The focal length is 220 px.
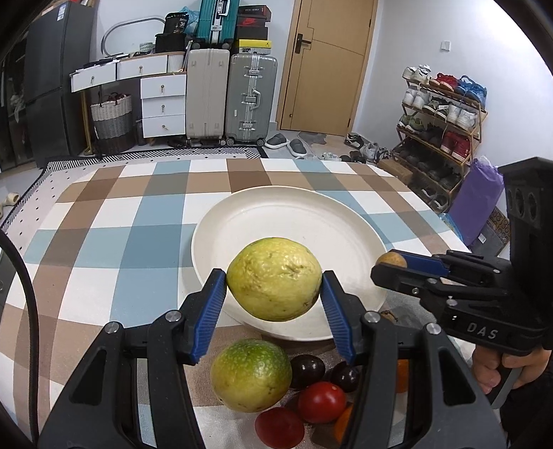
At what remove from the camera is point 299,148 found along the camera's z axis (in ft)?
5.420

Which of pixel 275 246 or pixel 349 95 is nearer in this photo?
pixel 275 246

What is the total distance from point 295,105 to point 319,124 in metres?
0.377

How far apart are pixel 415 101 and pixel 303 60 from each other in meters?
1.225

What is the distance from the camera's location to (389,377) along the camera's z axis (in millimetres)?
43

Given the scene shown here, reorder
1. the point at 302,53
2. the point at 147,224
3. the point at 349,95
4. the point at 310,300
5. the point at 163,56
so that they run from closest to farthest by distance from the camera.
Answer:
the point at 310,300, the point at 147,224, the point at 163,56, the point at 302,53, the point at 349,95

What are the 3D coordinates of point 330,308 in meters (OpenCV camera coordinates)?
(0.024, 0.037, 0.090)

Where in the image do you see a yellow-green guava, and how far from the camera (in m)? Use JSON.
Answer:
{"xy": [274, 278], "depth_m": 0.098}

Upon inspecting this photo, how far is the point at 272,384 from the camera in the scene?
0.314 feet

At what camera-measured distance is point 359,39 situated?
1.657m

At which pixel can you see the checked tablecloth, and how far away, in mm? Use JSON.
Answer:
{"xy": [101, 243], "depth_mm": 194}

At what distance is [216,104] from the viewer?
1.410 meters

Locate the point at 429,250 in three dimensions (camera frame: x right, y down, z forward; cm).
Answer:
(24.1, 4.3, 28.1)

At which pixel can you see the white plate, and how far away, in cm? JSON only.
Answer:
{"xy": [278, 215], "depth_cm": 27.6}

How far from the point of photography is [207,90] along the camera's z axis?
1.321 meters

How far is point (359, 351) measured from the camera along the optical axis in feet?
0.195

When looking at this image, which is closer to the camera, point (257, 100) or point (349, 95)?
point (257, 100)

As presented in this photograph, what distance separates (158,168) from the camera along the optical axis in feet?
1.110

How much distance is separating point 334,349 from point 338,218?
168 millimetres

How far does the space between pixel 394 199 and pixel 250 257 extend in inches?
14.87
